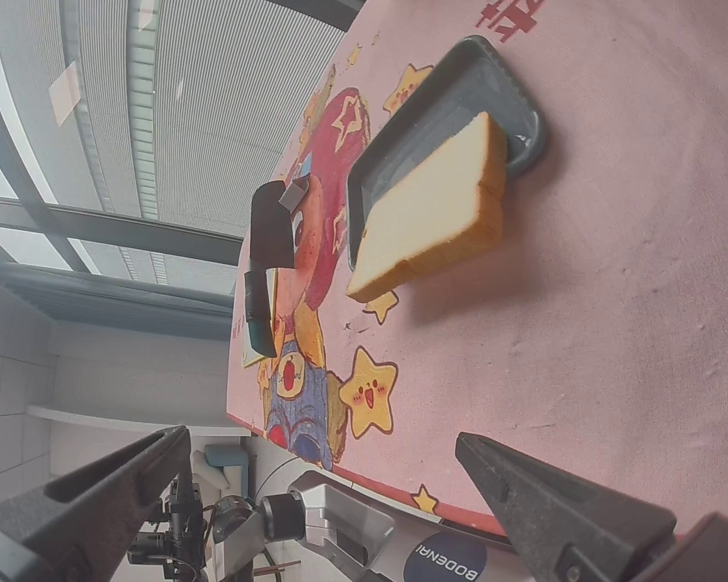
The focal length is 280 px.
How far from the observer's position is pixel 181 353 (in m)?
3.101

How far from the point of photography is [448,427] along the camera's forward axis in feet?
0.431

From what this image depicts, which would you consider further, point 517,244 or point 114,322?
point 114,322

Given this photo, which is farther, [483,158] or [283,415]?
[283,415]

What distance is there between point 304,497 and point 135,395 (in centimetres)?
359.5

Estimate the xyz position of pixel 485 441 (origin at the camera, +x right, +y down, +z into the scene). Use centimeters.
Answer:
(4.3, 5.1, 8.8)

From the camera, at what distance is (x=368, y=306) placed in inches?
8.29

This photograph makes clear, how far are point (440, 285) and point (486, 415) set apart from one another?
70 millimetres

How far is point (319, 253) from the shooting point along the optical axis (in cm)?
30.9

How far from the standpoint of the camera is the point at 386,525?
27.1 centimetres

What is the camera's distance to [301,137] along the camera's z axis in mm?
477

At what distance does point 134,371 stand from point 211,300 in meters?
1.932

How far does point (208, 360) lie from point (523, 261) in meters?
3.875

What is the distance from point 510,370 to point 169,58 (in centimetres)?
94.7

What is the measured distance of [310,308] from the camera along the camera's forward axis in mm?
305

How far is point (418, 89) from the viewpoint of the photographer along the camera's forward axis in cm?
16.8

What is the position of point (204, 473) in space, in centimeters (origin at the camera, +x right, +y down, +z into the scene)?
(-179.9, 214.9, 260.1)

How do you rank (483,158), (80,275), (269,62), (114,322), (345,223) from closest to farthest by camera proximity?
1. (483,158)
2. (345,223)
3. (269,62)
4. (80,275)
5. (114,322)

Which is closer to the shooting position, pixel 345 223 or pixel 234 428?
pixel 345 223

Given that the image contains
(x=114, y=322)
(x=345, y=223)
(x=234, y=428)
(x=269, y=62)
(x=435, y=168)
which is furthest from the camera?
(x=234, y=428)

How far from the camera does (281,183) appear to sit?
16.53 inches

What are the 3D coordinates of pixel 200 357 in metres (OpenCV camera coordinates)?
(-2.086, 0.865, 3.215)

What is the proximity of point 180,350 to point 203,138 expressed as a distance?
316.5 cm
